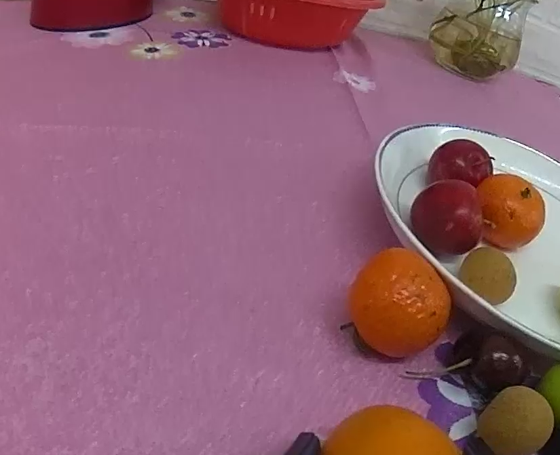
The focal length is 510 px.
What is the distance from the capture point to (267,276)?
0.22m

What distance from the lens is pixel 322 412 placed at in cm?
17.1

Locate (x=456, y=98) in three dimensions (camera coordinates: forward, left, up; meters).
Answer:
(0.467, -0.166, 0.132)

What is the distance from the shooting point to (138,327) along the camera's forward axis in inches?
7.36

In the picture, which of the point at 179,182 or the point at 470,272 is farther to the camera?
the point at 179,182

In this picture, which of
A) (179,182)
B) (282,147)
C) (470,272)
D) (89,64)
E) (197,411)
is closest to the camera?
(197,411)

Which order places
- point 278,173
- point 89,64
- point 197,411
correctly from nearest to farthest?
point 197,411 → point 278,173 → point 89,64

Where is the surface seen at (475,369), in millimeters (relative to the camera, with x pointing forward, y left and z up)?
(178, -75, -54)

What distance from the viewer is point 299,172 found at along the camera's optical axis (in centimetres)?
29.3

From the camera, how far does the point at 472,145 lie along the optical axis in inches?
10.74

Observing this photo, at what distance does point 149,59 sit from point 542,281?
33.9cm

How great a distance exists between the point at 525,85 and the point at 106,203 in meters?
0.55

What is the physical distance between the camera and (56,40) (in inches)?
16.36

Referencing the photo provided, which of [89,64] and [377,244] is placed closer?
[377,244]

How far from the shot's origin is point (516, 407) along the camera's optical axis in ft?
0.52

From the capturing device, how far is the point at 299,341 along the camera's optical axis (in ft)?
0.64

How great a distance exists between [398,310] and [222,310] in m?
0.07

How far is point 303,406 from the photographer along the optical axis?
0.563ft

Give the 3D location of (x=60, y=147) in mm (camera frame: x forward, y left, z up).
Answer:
(275, 129, 51)

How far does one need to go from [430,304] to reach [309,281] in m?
0.06

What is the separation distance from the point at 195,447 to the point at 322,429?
4.5 centimetres

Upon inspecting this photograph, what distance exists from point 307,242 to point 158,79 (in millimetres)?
202

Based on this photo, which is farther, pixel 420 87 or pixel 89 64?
pixel 420 87
